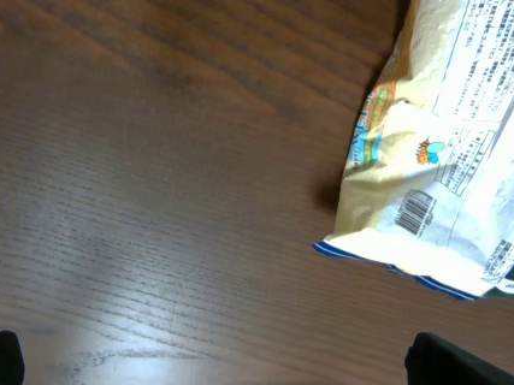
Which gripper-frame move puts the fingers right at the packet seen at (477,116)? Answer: Right 144 mm, then up 29 mm, then forward 142 mm
